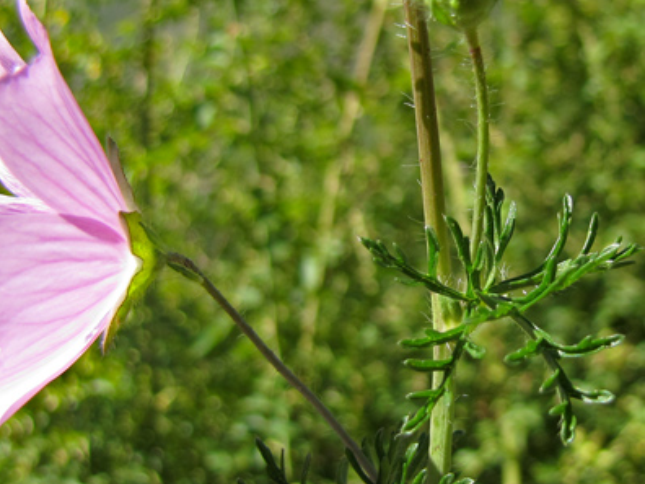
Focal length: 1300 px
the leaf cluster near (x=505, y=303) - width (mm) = 27
